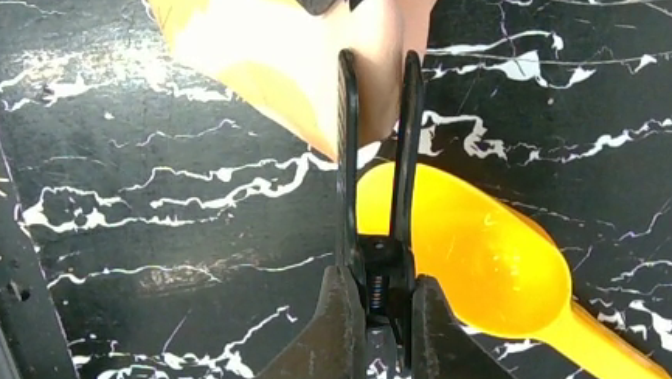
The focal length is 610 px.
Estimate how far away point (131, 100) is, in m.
0.286
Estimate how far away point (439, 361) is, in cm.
9.1
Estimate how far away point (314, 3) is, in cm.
14.0
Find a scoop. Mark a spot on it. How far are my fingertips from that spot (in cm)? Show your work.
Where the fingertips would meet: at (394, 289), depth ≈ 14.9 cm
Scoop: at (497, 281), depth ≈ 31.2 cm
Ahead = object depth − fingertip depth = 31.2 − 14.9 = 16.3 cm
Right of the fingertips ≈ 5.1 cm
Down from the fingertips ≈ 1.7 cm
Total distance = √(ahead² + right² + down²) = √(16.3² + 5.1² + 1.7²) = 17.2 cm
